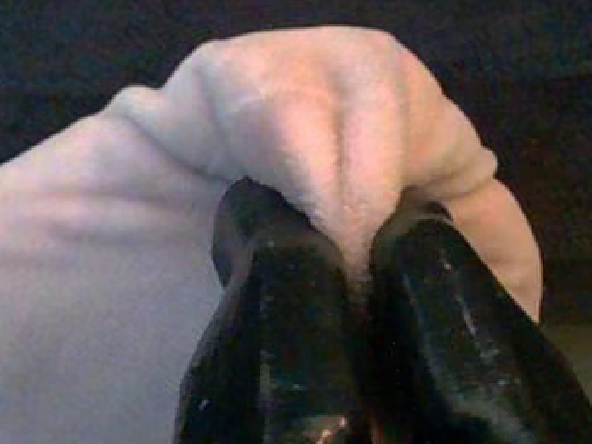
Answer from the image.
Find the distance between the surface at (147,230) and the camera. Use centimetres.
Around 11.2 cm
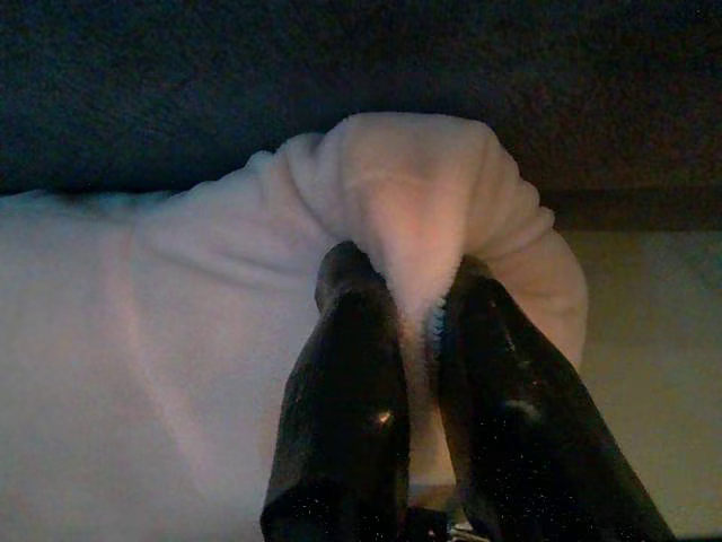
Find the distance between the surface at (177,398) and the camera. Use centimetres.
Around 11.4 cm
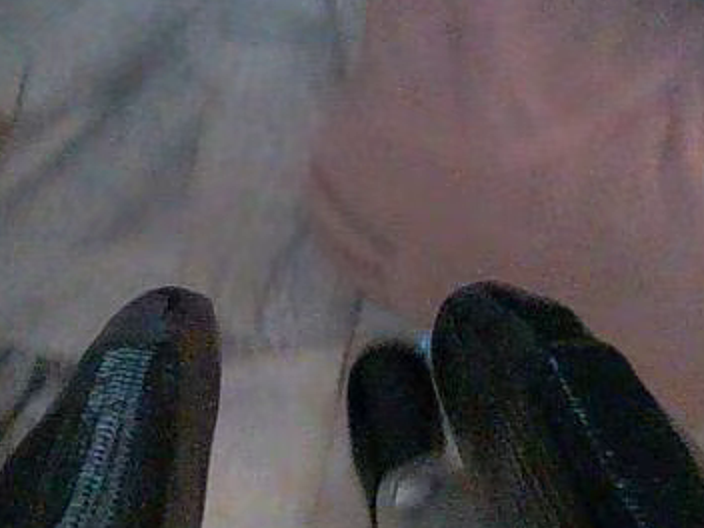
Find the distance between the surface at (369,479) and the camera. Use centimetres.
Around 60.5 cm
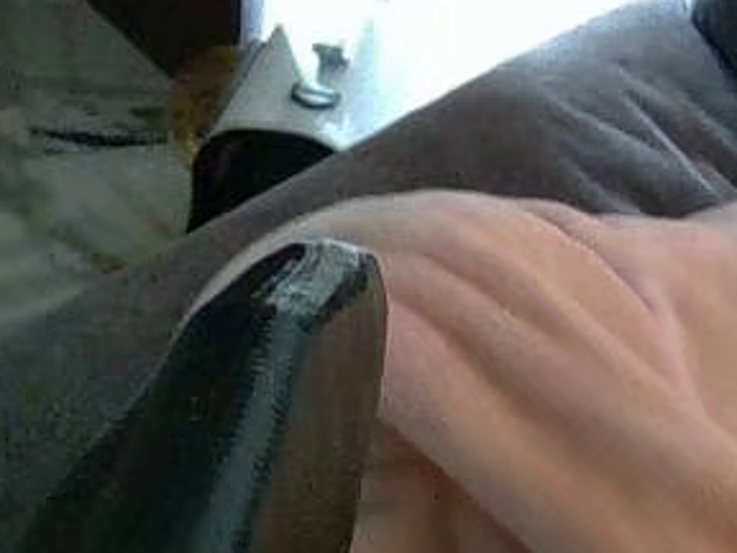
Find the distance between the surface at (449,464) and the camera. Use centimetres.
Around 12.3 cm
